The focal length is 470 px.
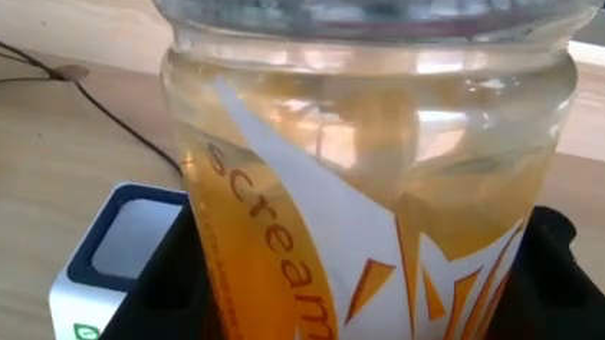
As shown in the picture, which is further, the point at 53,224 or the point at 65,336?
the point at 53,224

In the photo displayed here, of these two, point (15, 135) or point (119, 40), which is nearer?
point (15, 135)

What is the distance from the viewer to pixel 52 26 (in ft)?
2.03

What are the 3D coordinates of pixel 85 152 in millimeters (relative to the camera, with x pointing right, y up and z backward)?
(-222, 17, -489)

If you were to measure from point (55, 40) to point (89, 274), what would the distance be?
0.46 meters

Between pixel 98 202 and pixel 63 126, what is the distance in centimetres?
13.9

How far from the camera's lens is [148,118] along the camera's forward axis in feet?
1.80

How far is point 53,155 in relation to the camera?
0.48 metres

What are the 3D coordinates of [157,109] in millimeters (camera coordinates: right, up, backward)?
(-171, 71, -564)

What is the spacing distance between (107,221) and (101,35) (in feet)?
1.24

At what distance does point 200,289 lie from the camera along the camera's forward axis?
84 mm

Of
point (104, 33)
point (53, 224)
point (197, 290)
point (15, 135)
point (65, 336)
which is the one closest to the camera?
point (197, 290)

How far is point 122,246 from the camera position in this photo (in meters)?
0.31

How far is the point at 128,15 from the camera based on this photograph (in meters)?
0.59

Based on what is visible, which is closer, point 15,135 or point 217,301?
point 217,301

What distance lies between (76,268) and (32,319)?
0.07 meters

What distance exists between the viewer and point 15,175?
45.0 centimetres

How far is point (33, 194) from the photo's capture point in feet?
1.41

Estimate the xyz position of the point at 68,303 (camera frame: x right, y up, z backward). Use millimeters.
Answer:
(-139, -80, -281)

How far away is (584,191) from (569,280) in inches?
20.17

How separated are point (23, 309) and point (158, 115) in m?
0.27

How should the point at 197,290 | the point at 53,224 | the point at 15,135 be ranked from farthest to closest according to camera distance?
the point at 15,135
the point at 53,224
the point at 197,290

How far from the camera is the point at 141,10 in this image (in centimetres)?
58.0
